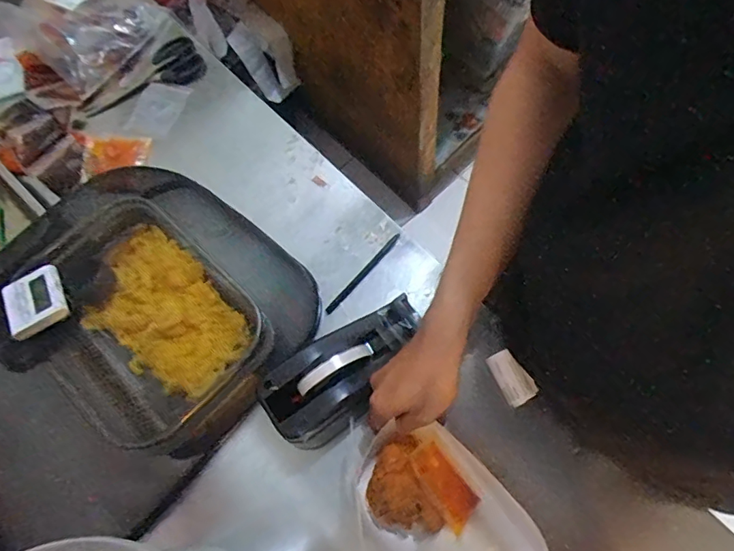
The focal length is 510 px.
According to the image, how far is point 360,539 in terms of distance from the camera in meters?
0.561

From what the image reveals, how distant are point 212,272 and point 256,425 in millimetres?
191

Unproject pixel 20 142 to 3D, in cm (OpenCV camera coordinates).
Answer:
(-50.5, -19.4, 74.9)

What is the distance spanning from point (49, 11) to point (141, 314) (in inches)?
18.59

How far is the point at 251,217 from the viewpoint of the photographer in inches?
26.75

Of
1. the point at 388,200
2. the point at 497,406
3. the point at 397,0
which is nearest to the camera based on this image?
the point at 497,406

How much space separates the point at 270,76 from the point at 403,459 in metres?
1.156

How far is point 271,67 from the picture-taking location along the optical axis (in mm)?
1363

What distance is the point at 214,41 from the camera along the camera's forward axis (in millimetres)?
1279

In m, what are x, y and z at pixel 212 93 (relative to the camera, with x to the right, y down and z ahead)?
(-0.233, -0.276, 0.777)

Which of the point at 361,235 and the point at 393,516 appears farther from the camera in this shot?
the point at 361,235

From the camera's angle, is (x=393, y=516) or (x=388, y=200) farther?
(x=388, y=200)

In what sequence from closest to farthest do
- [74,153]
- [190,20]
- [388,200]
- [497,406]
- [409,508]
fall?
[409,508] < [497,406] < [74,153] < [190,20] < [388,200]

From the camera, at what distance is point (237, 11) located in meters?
1.316

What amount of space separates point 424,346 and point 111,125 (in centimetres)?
59.4

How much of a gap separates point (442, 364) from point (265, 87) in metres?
1.131

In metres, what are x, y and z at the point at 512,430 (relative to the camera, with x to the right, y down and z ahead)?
(0.162, 0.172, 0.570)

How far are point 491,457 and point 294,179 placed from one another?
0.432 m

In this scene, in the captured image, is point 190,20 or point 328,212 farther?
point 190,20

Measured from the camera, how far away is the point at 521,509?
51.7cm

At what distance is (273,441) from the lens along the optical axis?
0.589 meters

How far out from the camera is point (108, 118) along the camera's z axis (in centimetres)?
76.8

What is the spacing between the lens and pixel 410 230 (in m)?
1.559
